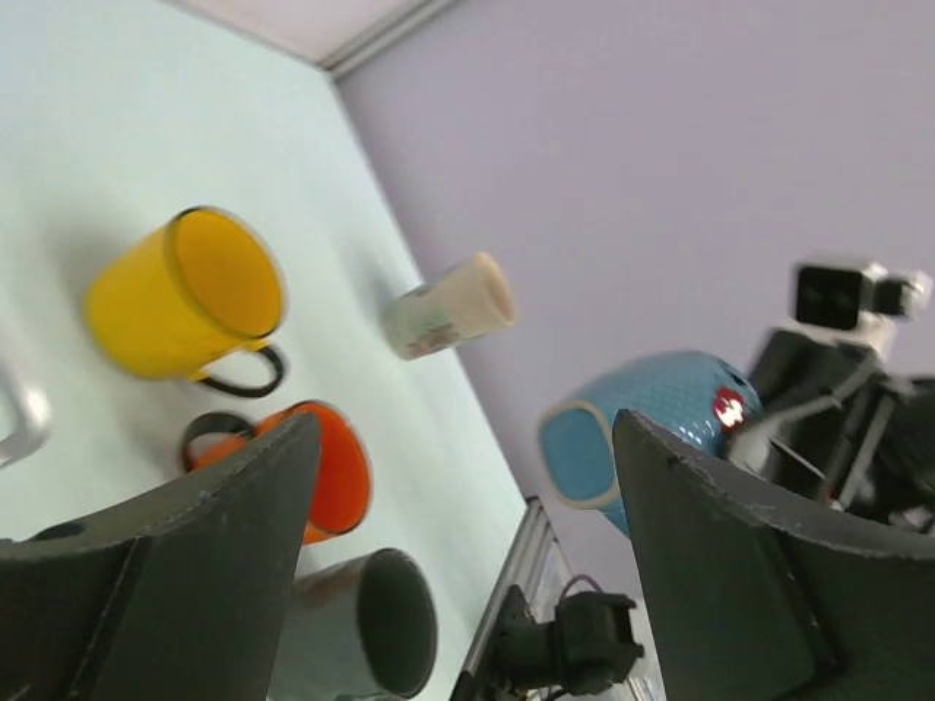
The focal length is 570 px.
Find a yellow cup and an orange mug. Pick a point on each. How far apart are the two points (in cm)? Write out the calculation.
Yellow cup: at (193, 295), depth ≈ 32.0 cm
Orange mug: at (339, 507), depth ≈ 38.7 cm
Difference in the image plane ≈ 15.3 cm
Depth difference = 38.7 − 32.0 = 6.7 cm
Total distance = √(difference in the image plane² + depth difference²) = √(15.3² + 6.7²) = 16.7 cm
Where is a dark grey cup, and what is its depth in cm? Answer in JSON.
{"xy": [358, 638], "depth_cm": 32.6}
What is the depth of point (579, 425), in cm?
25.7
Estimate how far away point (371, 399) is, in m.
0.60
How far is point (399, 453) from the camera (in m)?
0.61
